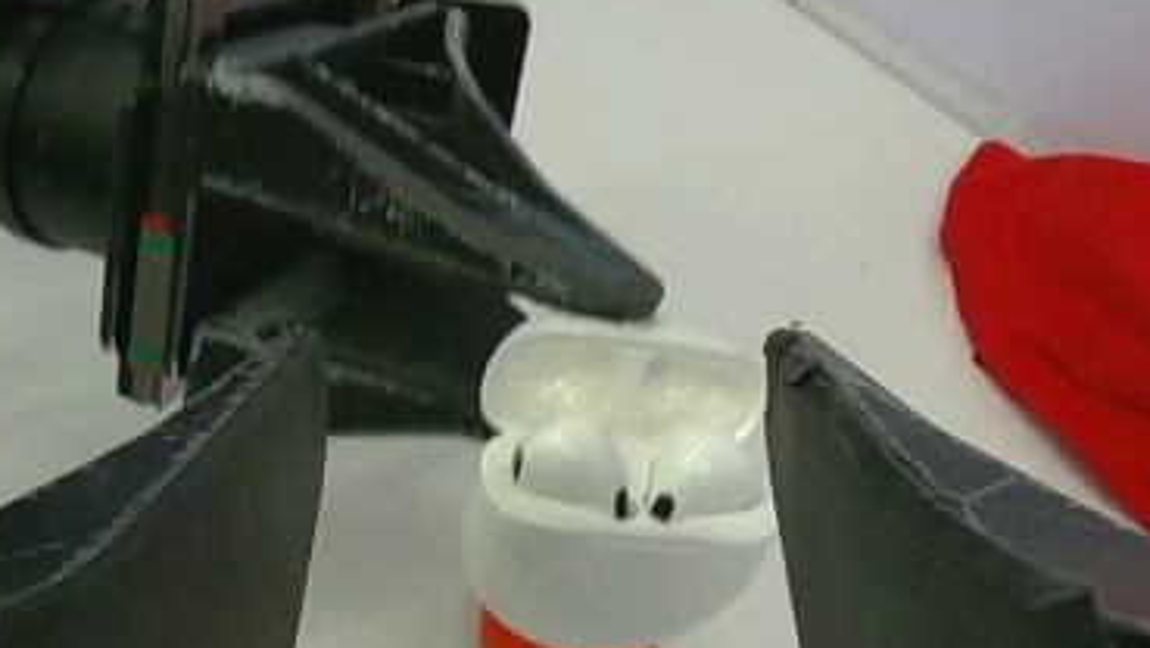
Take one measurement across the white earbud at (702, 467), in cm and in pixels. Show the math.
Physical size ~ 1.2 cm
Opposite edges: (702, 431), (702, 515)
Size in the image = 515 - 431 = 84 px
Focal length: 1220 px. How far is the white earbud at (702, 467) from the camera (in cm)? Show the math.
Depth = focal length * physical size / size in the image = 1220 * 1.2 / 84 = 17.4 cm
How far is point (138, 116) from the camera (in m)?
0.205
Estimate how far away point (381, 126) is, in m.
0.213
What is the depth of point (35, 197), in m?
0.239
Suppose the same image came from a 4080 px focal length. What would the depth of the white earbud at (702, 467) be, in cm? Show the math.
Depth = focal length * physical size / size in the image = 4080 * 1.2 / 84 = 58.3 cm
